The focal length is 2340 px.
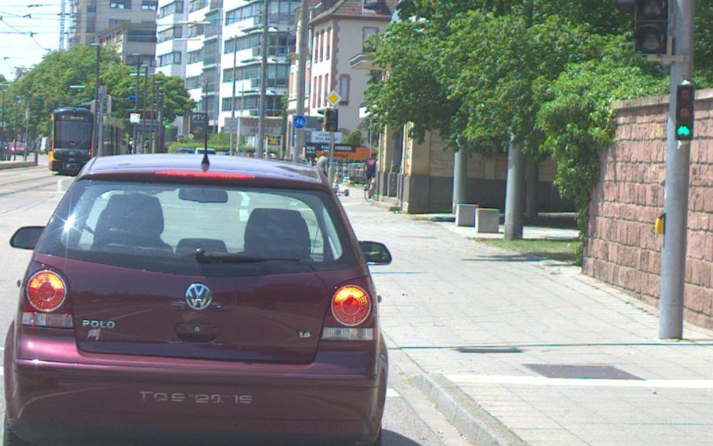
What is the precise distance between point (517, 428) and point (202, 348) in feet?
10.6

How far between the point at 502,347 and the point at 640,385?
3.67 m

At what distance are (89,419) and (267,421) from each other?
2.35ft

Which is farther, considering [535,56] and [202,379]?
[535,56]

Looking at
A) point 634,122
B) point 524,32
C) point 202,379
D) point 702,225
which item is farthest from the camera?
point 524,32

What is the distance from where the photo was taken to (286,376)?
9480 mm

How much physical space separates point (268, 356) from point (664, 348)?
9567 millimetres

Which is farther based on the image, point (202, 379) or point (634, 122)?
point (634, 122)

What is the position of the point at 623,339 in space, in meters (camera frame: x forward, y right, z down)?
(19.35, 2.19, 0.95)

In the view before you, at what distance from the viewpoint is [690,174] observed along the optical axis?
2301 cm

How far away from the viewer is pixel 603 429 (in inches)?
489

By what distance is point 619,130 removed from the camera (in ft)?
84.9

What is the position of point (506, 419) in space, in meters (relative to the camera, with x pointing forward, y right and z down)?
(12.80, 0.81, 1.06)

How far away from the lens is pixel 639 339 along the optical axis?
19329 millimetres

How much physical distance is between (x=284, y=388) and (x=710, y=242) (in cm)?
1303

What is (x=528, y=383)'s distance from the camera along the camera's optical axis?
15081 mm

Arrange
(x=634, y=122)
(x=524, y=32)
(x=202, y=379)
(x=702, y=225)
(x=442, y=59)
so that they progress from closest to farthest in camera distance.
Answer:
1. (x=202, y=379)
2. (x=702, y=225)
3. (x=634, y=122)
4. (x=524, y=32)
5. (x=442, y=59)

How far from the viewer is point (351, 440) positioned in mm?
9494

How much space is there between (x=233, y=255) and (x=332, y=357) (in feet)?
2.38

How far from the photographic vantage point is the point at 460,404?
14.1 meters

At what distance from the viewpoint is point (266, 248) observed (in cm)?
996

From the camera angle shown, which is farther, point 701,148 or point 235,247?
point 701,148

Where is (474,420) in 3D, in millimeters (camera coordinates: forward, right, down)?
(13352, 668, 1113)
